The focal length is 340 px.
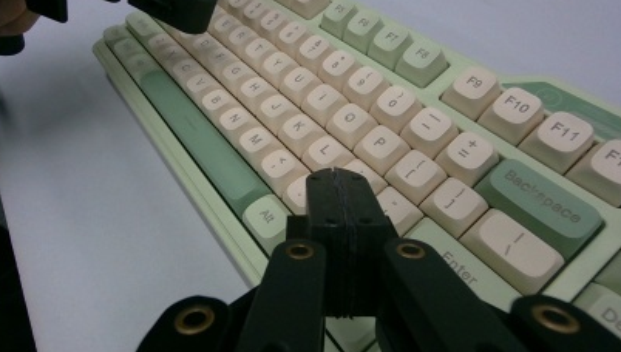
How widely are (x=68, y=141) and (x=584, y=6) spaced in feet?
1.118

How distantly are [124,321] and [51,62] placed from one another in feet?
0.799

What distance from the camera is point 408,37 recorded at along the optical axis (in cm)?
16.2

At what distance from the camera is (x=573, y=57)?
189 mm

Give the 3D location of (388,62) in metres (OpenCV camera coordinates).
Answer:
(0.038, -0.056, 0.166)

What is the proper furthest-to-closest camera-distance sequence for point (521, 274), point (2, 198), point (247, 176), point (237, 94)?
point (2, 198) → point (237, 94) → point (247, 176) → point (521, 274)

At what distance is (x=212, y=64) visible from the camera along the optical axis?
0.626 ft

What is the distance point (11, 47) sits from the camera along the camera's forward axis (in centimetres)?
20.3

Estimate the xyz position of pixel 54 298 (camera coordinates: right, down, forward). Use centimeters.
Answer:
(-12.6, 6.0, 16.2)

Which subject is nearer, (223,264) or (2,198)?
(223,264)

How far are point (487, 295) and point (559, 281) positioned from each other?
0.025 metres

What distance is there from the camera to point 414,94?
0.147m

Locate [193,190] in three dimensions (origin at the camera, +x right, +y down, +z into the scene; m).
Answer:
(-0.055, 0.007, 0.157)

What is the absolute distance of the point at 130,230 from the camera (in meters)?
0.176

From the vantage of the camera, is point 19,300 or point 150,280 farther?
point 19,300

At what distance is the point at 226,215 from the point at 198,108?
69 mm

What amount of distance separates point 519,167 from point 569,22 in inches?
5.71

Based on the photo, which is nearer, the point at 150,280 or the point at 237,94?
the point at 150,280

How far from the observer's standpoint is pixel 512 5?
21.9 cm

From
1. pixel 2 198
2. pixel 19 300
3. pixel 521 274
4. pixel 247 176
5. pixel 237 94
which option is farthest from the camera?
pixel 19 300

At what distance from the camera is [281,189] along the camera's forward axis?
142 mm

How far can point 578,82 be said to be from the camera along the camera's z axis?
0.179 m

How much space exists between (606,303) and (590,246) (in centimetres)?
2.0
